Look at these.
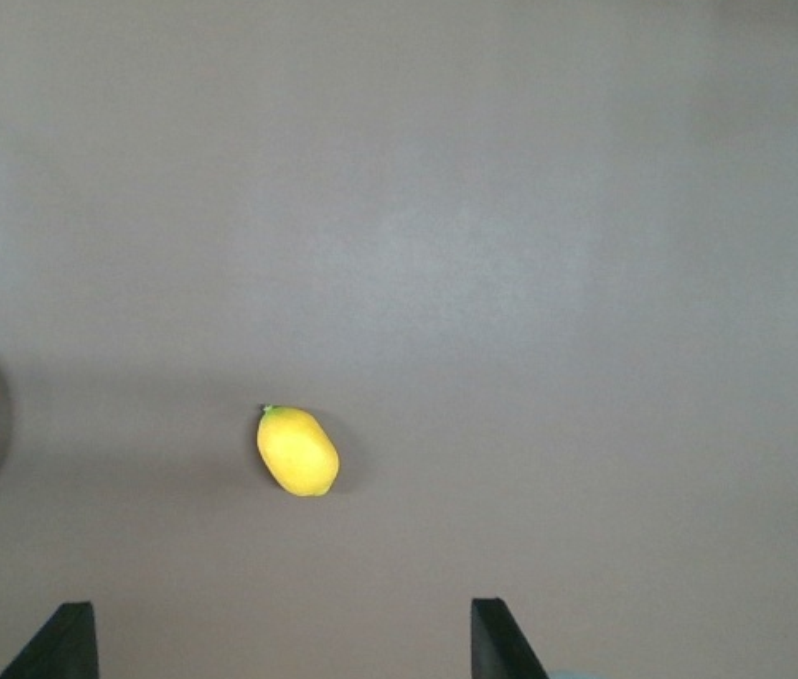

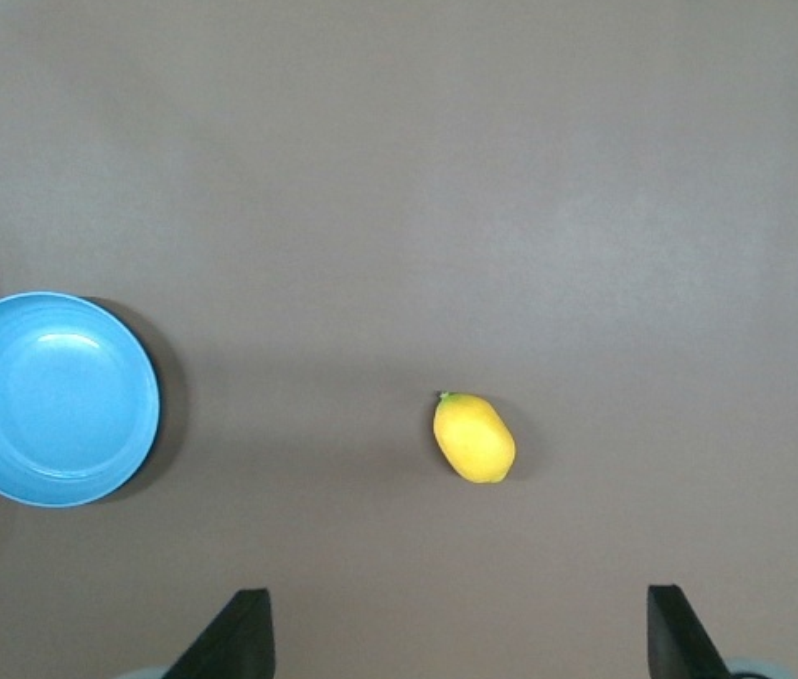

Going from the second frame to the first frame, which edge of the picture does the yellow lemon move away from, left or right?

right

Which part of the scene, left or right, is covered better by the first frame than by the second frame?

right

